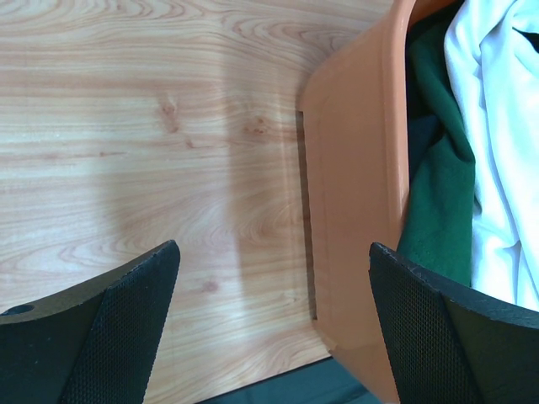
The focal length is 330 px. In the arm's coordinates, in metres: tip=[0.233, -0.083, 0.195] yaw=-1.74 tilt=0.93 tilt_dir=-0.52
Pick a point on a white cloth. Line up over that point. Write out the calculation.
White cloth: pixel (493, 62)
Where the gripper would land: (194, 223)
Offset right in the image ≈ 0.168 m
Offset up in the image ≈ 0.117 m
Image right, in the arm's axes = (cos(yaw), sin(yaw)) = (cos(-1.74), sin(-1.74)) = (-0.168, -0.986)
Image up, in the arm's axes = (-sin(yaw), cos(yaw)) = (0.986, -0.168)
Move = offset right * image right + offset up * image up = 0.168 * (-0.168, -0.986) + 0.117 * (0.986, -0.168) = (0.087, -0.185) m
Target = tip + move = (0.233, -0.083) + (0.087, -0.185) = (0.320, -0.268) m
Length of the move = sqrt(0.087^2 + (-0.185)^2) = 0.204 m
Already lined up (within 0.02 m)? 0.204 >= 0.02, so no
